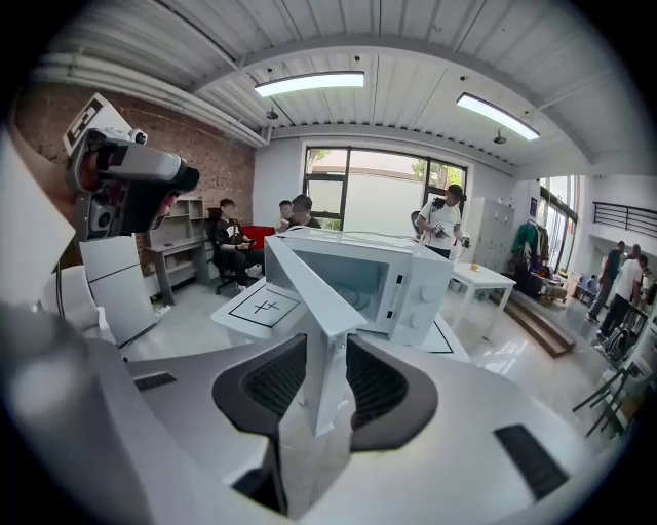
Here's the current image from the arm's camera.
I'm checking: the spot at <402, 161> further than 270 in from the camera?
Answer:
no
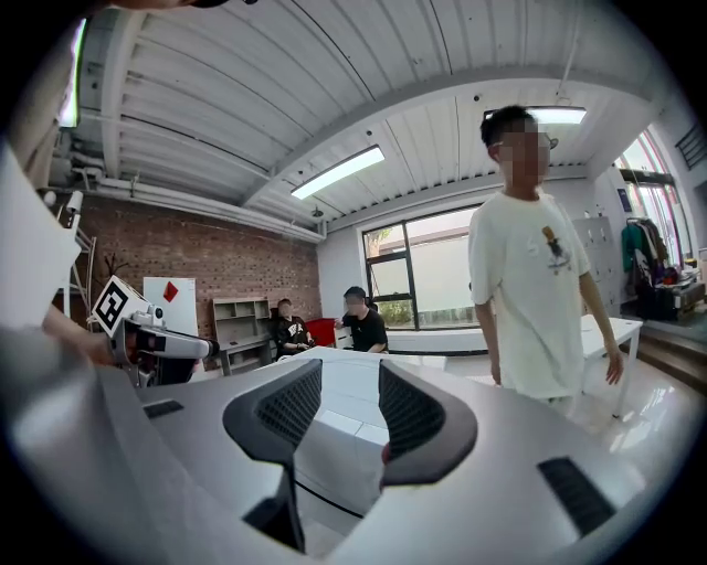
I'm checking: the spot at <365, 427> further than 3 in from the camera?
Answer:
yes
